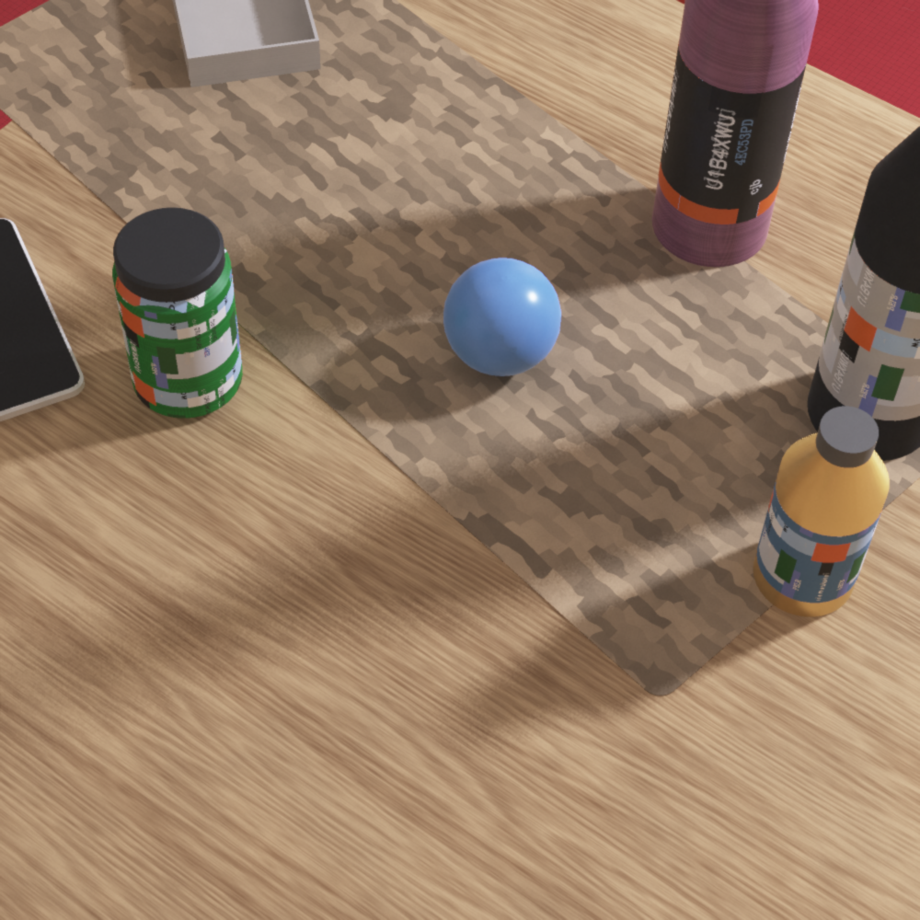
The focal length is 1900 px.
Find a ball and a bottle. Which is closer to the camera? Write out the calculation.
Ball: at (501, 316), depth ≈ 110.7 cm
Bottle: at (822, 515), depth ≈ 98.8 cm
Comparison: 98.8 < 110.7
Closer: bottle
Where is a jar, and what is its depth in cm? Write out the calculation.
Position in the image: (178, 312)
Endpoints: (121, 323), (234, 302)
Size in the image = √((234 − 121)² + (323 − 302)²) = 115 px
Actual size ≈ 6.5 cm
Distance = focal length × actual size / size in the image = 1900 × 6.5 / 115 = 107.4 cm
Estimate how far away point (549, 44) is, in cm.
133.8
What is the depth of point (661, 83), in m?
1.318
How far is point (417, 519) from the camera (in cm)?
109.9
